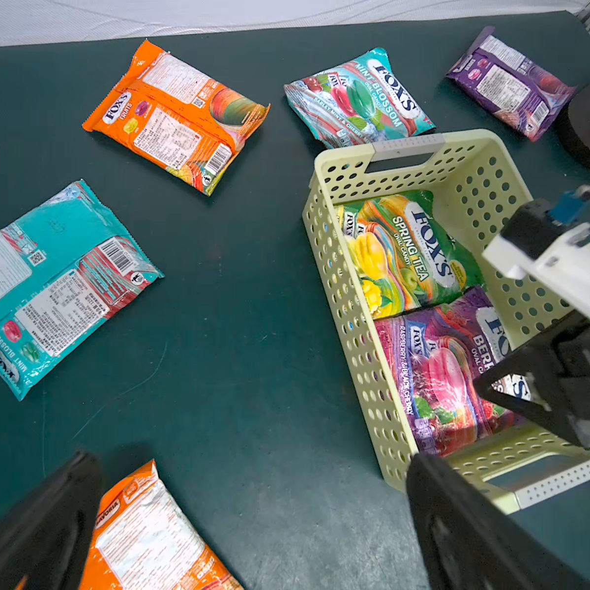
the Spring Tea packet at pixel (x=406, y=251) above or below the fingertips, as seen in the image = above
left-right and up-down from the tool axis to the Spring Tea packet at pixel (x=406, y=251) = 16 centimetres right, 4 centimetres down
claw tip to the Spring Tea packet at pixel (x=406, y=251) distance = 31 centimetres
